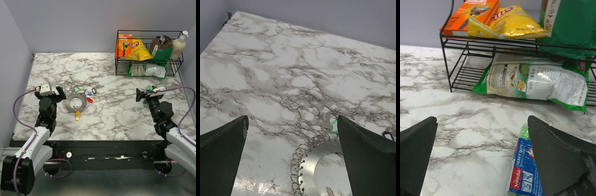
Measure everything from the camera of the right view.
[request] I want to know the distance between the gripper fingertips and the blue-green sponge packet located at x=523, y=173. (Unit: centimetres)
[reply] 13.9
